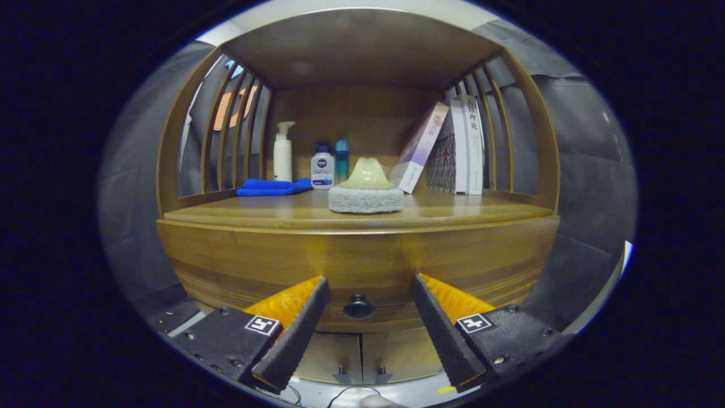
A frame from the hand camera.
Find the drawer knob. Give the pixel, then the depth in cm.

(358, 306), 12.7 cm

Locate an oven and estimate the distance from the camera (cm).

no oven in view

